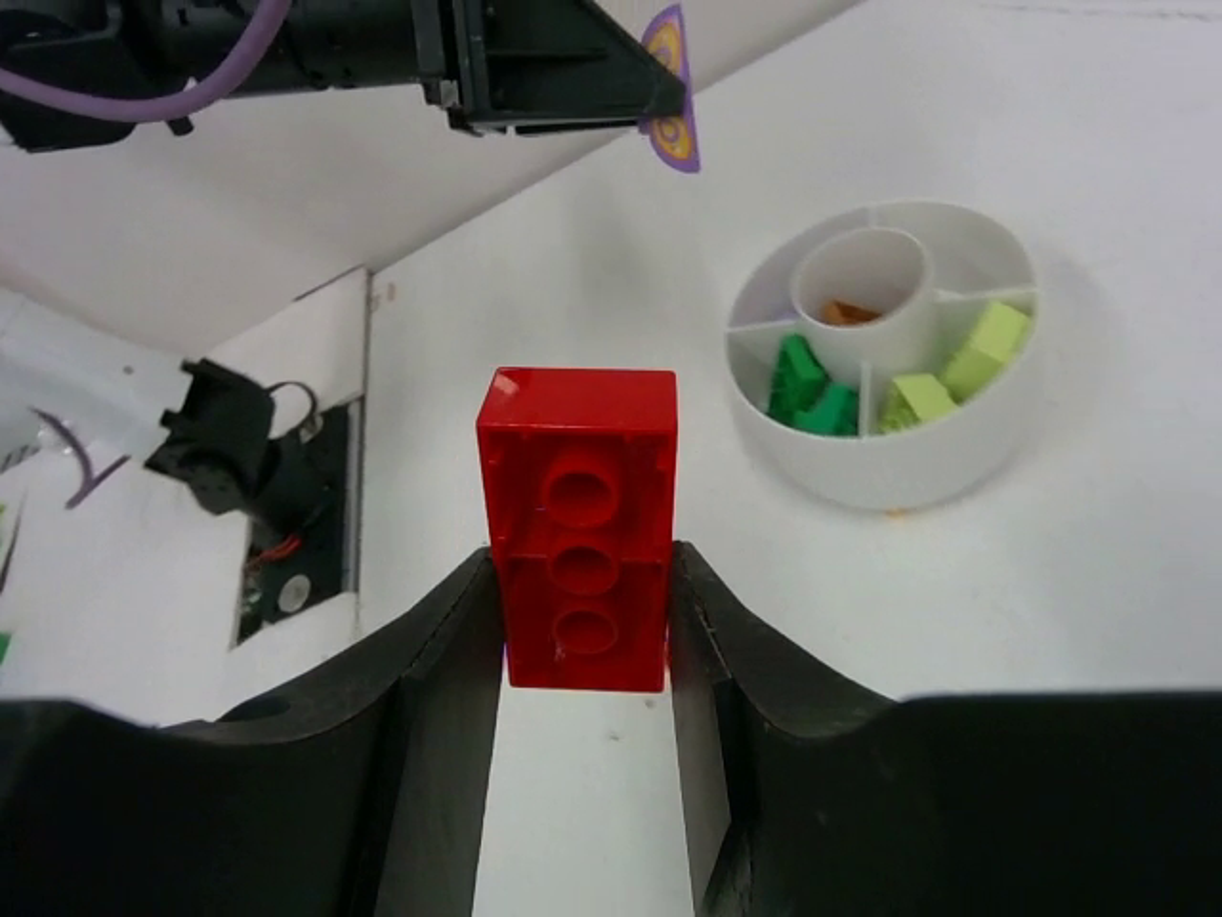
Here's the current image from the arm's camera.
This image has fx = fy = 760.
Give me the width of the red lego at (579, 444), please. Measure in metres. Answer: The true width of the red lego at (579, 444) is 0.031 metres.
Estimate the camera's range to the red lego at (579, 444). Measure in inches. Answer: The distance between the lens and the red lego at (579, 444) is 4.8 inches.
